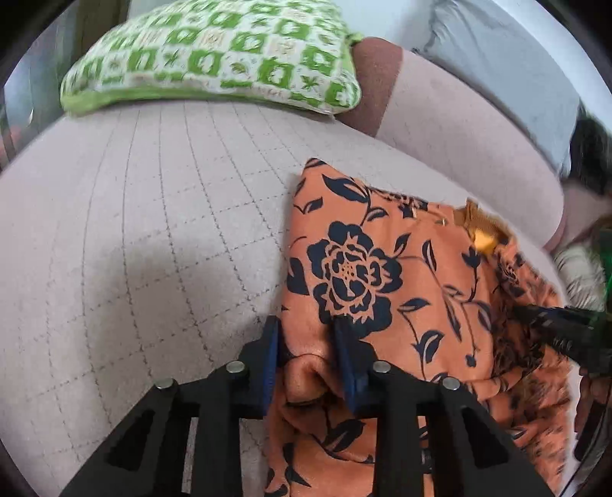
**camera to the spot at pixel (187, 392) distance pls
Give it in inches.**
Approximately 3 in.

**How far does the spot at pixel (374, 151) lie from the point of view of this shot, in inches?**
Estimated at 12 in.

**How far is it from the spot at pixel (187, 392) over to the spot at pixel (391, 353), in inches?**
Roughly 4 in.

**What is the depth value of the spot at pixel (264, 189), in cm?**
Somewhere near 20 cm.

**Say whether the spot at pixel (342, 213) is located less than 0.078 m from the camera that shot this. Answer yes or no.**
No

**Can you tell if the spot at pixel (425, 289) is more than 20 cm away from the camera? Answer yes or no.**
No

